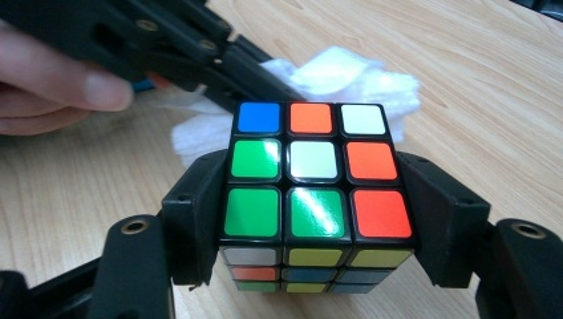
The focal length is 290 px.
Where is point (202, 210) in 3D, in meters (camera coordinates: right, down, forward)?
(-0.017, 0.011, 0.064)

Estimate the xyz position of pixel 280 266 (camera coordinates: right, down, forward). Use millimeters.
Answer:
(0, 31, 83)

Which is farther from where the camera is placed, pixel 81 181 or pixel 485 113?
pixel 485 113

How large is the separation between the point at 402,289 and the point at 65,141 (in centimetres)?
22.3

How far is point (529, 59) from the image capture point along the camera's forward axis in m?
0.24

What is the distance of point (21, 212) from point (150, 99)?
10.5 cm

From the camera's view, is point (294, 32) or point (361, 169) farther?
point (294, 32)

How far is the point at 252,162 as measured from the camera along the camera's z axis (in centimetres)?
8.3

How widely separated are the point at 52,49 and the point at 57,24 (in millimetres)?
12

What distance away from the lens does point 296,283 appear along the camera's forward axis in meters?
0.10

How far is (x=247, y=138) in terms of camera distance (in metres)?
0.09

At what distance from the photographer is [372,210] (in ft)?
0.24

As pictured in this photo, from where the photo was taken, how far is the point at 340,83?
12.4 centimetres

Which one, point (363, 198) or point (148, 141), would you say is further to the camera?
point (148, 141)

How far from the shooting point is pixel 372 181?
79mm

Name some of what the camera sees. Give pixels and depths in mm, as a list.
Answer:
- scrambled multicoloured plastic puzzle cube (312, 180): 79 mm

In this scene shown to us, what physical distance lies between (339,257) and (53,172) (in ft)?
0.62

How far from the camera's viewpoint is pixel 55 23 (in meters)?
0.09
